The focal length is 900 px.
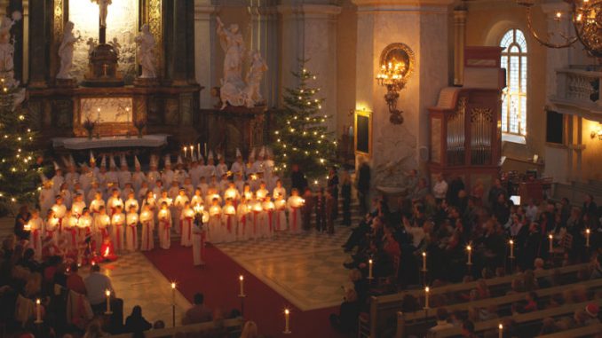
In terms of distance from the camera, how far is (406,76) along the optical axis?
77.9 ft

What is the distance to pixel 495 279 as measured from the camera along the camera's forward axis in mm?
13648

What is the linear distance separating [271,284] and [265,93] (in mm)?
14441

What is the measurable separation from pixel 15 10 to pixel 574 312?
721 inches

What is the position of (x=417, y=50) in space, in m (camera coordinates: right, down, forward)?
(3.09, -3.14, 23.67)

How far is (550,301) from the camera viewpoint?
12.7 m

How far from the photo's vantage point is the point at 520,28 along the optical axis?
29.8m

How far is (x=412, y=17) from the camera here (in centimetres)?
2362

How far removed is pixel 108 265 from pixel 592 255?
9.56 m

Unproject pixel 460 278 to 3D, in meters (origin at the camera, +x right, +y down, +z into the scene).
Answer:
(2.90, 1.99, 16.33)

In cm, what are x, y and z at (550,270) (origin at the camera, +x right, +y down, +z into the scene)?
(391, 159, 1406)

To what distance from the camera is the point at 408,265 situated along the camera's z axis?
16.5 meters

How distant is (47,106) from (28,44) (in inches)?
72.7

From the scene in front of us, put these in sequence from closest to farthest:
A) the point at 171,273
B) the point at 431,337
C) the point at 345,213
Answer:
1. the point at 431,337
2. the point at 171,273
3. the point at 345,213

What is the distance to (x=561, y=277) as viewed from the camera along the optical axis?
1412 cm

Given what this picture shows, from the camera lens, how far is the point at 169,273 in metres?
17.9

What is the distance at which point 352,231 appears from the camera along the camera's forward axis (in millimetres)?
19750

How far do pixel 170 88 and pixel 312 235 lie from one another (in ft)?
26.5

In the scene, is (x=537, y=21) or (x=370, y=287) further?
(x=537, y=21)

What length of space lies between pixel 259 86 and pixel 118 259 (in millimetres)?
11491

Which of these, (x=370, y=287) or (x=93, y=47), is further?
(x=93, y=47)

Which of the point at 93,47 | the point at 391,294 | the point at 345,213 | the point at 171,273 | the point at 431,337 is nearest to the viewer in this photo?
the point at 431,337

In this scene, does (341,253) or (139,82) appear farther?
(139,82)
